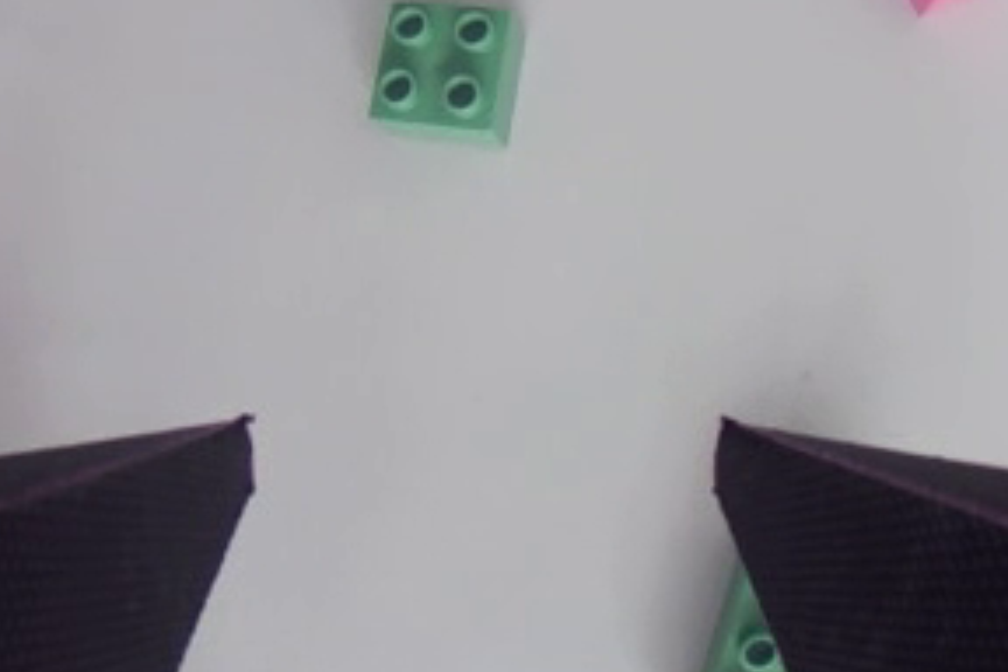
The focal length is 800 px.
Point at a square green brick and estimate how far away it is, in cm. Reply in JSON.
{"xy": [442, 96], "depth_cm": 18.3}
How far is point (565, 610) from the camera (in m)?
0.186
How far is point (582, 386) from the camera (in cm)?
19.1
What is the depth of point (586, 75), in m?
0.200
